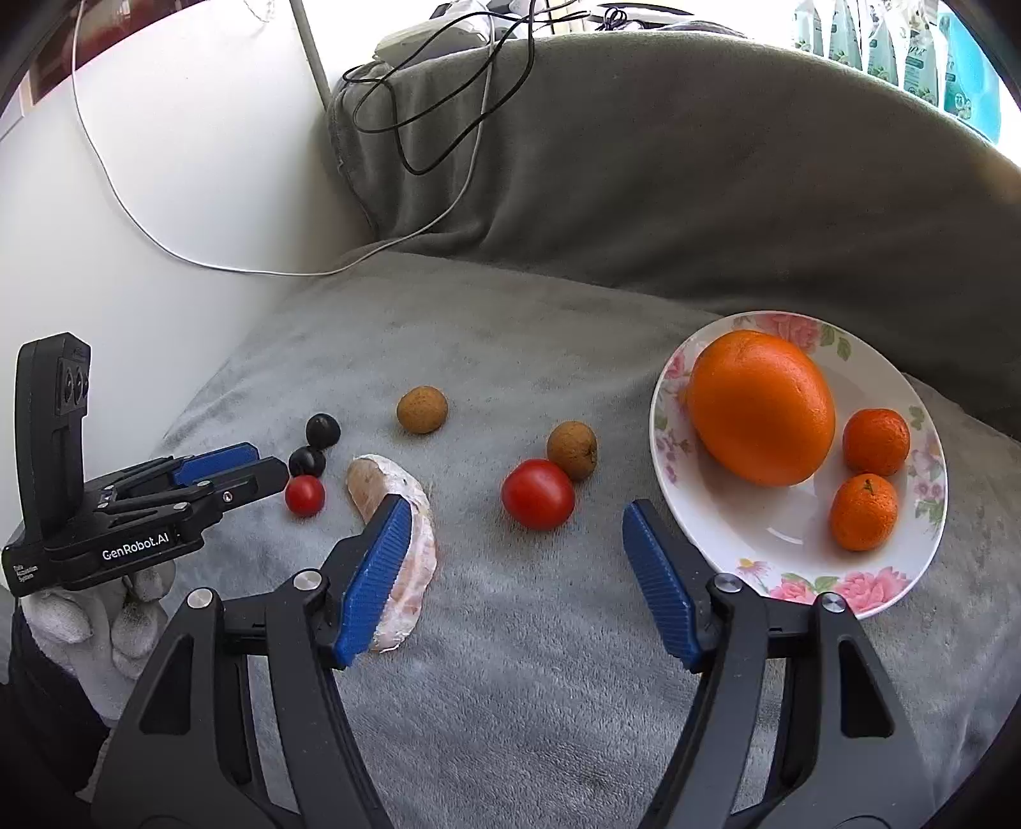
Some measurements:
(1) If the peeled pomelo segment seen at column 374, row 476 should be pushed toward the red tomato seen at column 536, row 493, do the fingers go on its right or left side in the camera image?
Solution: left
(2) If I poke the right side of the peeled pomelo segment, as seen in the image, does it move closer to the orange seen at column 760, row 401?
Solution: no
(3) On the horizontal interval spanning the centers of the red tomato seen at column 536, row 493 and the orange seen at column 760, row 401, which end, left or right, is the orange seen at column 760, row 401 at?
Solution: right
